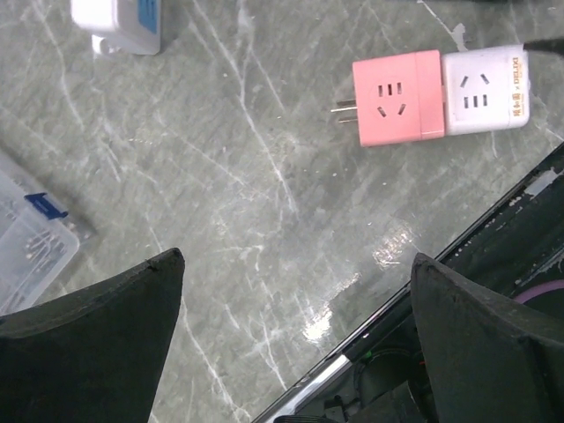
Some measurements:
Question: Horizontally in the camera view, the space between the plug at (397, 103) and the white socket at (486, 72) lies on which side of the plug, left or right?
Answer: right

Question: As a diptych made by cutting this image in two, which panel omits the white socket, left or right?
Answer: left

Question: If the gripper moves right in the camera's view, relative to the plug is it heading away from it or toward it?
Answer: toward it

